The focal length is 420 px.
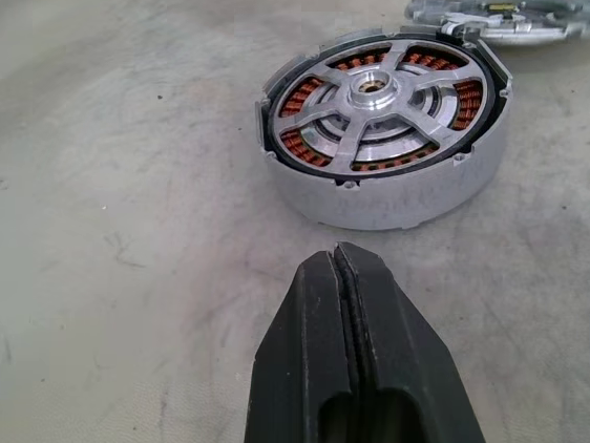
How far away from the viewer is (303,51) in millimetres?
249

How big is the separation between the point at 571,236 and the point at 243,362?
116 mm

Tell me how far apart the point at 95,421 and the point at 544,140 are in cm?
19.6

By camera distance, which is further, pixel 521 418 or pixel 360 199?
pixel 360 199

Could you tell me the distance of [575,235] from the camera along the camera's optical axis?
13.4 cm

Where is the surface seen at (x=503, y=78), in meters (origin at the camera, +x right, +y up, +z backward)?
(0.076, 0.052, -0.150)

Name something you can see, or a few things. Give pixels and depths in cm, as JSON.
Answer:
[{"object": "housing", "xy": [385, 192], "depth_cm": 13.5}]

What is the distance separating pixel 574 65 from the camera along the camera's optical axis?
0.18m

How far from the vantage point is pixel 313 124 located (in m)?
0.16

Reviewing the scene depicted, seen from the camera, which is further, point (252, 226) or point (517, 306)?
point (252, 226)

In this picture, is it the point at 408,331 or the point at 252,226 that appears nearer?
the point at 408,331

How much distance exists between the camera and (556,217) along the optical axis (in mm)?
139

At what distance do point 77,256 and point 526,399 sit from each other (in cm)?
18.7

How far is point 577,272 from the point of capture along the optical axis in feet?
0.41

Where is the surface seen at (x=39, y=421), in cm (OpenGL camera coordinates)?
(-9.1, -7.2, -14.5)

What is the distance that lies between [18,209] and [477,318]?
0.781ft

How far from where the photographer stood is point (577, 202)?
5.54 inches

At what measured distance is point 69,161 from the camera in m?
0.25
